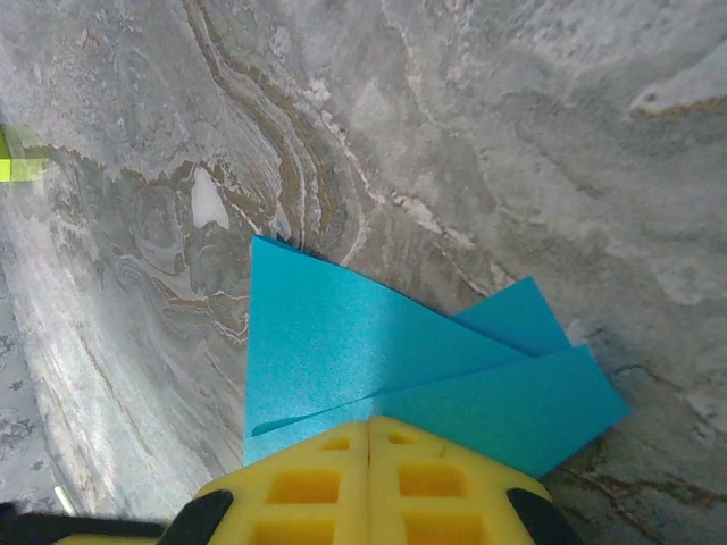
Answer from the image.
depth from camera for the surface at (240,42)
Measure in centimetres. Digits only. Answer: 10.1
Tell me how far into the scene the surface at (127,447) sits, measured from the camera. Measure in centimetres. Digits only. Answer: 26.2
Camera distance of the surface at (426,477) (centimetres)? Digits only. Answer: 7.2
